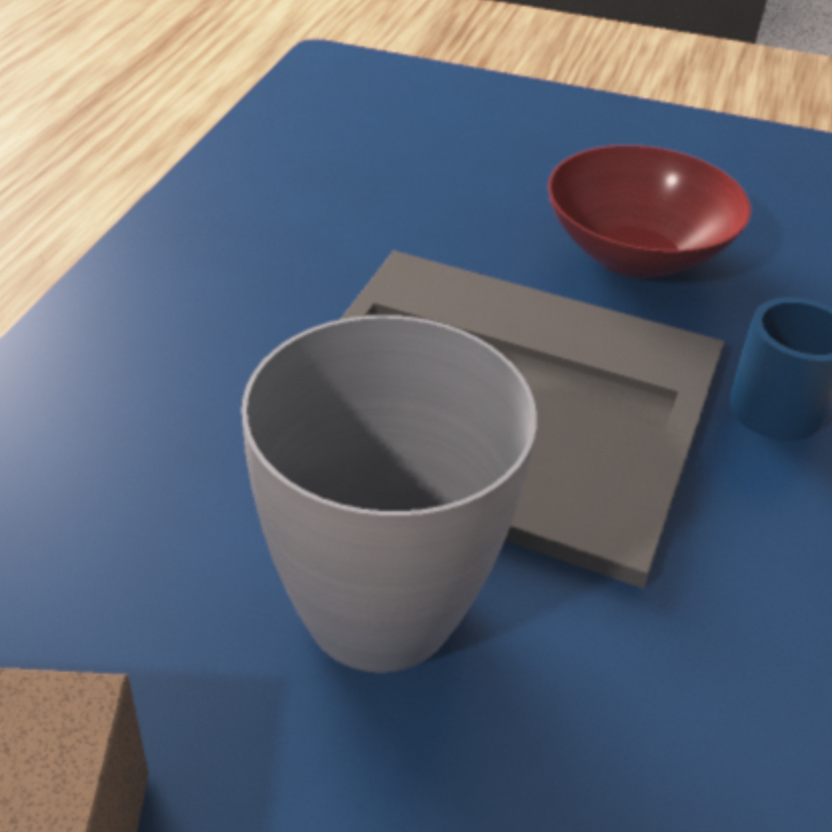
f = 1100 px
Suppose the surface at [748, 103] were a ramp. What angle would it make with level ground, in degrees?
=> 0°
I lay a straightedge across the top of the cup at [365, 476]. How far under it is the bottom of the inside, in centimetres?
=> 9 centimeters
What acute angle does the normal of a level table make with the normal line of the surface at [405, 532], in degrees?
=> 89°
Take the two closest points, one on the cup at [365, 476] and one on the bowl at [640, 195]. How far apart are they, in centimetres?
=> 16 centimeters
